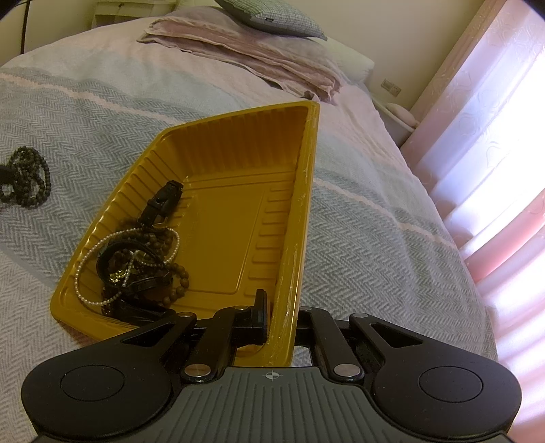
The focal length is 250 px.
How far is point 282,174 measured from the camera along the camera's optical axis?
281 mm

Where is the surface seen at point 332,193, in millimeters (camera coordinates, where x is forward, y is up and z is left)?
(413, 70, -99)

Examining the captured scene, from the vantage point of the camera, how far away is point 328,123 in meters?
0.68

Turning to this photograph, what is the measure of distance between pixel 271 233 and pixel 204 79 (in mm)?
547

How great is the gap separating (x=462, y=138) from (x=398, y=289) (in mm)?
1426

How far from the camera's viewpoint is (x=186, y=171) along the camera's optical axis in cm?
31.8

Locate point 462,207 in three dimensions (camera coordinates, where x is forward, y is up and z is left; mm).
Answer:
(1042, 142, -980)

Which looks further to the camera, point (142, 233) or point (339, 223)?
point (339, 223)

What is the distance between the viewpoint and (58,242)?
197 mm

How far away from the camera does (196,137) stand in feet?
0.96

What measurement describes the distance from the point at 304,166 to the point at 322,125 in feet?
1.84

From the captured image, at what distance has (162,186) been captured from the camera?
28.6 centimetres

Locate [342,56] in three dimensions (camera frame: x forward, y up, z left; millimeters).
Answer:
(1419, 1259, -493)

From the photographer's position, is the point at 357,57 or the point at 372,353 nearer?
the point at 372,353

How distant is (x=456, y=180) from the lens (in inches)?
45.14

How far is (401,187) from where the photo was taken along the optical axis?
59.6cm

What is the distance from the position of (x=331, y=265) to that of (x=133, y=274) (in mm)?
220

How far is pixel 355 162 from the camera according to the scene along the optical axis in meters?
0.55

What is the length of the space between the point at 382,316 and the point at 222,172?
0.27 metres

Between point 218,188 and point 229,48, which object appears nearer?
point 218,188

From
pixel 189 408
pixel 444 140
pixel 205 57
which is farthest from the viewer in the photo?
pixel 444 140

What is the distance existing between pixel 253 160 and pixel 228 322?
0.25m

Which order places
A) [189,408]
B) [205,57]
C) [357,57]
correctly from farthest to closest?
[357,57] > [205,57] > [189,408]
